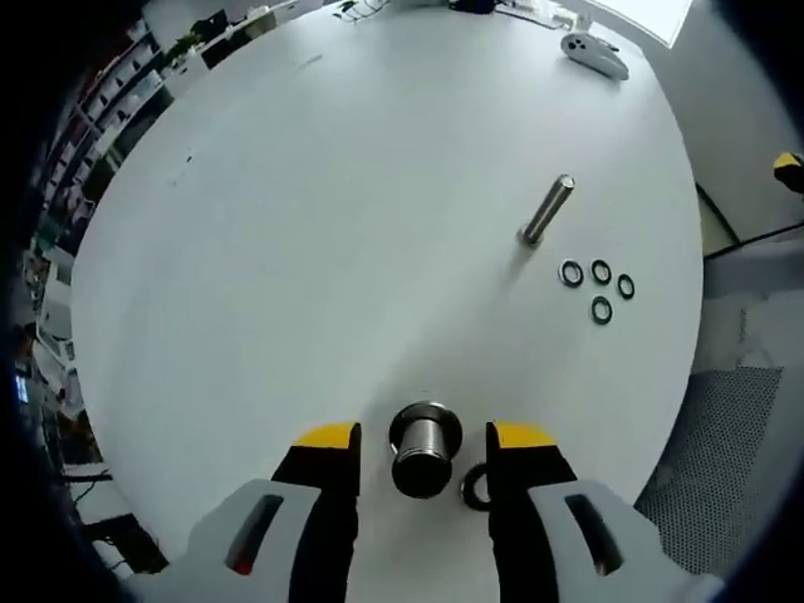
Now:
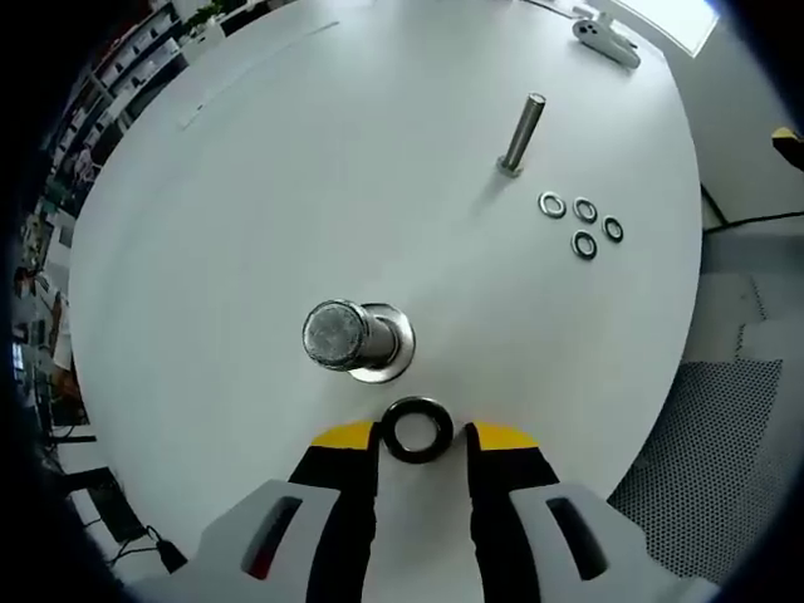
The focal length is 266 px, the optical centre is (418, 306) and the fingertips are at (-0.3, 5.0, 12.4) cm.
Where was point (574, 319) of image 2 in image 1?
[593, 382]
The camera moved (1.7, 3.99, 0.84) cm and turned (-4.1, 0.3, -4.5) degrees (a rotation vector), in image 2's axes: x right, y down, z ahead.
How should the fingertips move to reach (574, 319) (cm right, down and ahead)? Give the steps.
Match in image 1: (593, 382)
Lens distortion: too large to triangulate
Depth ~ 13.4 cm
Right of the camera ~ 9.0 cm
Down from the camera ~ 0.8 cm
From the fingertips = (right, down, depth) - fingertips = (9.0, 0.8, 13.4) - (-0.3, 5.0, 12.4) = (9.3, -4.2, 1.0) cm
Between the fingers? no
